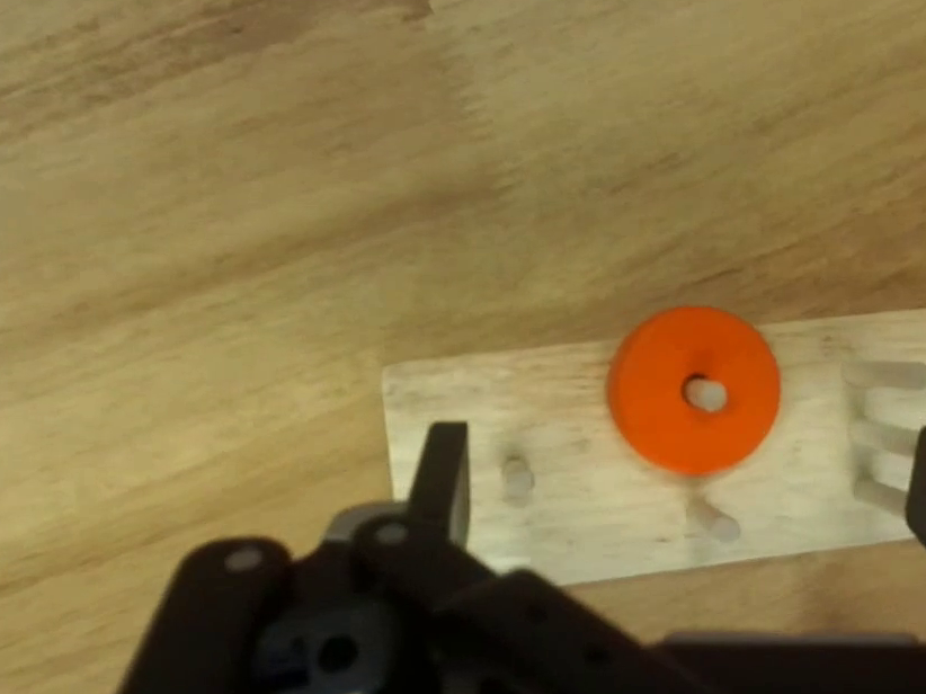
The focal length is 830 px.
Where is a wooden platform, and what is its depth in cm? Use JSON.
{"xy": [598, 528], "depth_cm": 19.5}
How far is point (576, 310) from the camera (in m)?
0.20
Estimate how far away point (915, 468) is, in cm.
15.8
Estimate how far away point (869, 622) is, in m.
0.21
